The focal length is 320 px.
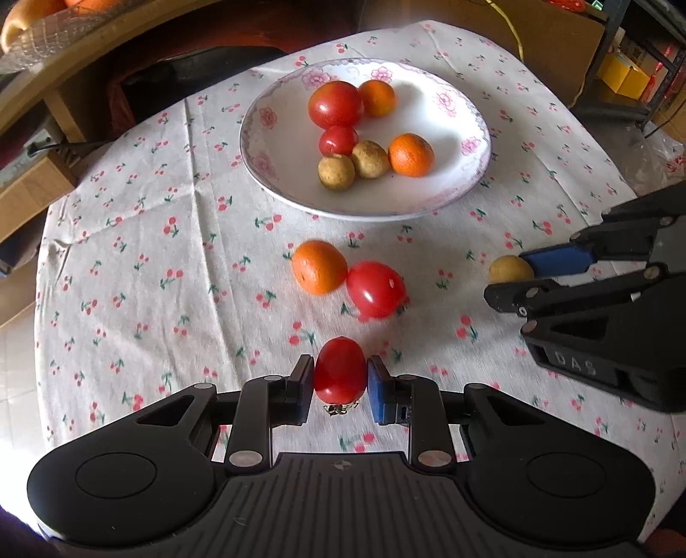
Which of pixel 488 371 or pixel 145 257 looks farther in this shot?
pixel 145 257

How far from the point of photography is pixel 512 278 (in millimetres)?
169

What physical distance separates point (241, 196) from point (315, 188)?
6.0cm

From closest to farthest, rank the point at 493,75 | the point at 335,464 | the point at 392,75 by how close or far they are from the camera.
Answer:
the point at 335,464 < the point at 392,75 < the point at 493,75

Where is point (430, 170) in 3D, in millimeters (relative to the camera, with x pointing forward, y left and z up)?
(208, -62, 84)

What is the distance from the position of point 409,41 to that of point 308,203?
266 millimetres

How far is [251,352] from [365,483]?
144 millimetres

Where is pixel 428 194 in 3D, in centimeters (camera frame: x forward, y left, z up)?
(20.5, -5.8, 6.4)

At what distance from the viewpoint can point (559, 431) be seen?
0.06 m

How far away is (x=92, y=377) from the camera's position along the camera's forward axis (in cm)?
17.3

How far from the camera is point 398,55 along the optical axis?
0.28 meters

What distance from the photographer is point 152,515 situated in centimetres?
3.9

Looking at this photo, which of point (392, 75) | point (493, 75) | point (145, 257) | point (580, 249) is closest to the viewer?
point (580, 249)

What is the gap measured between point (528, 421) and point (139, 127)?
397 millimetres

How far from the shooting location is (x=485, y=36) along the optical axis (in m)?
0.31

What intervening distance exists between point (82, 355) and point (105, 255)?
0.273 feet

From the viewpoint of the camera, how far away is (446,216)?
216 mm

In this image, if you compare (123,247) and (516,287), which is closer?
(516,287)

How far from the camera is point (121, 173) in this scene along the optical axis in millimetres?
246

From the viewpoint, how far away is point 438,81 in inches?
8.95

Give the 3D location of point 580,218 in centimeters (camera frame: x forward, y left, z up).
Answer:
(21.3, -20.3, 6.1)

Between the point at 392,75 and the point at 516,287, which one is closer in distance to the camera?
the point at 516,287

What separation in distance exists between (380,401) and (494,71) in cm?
38.0
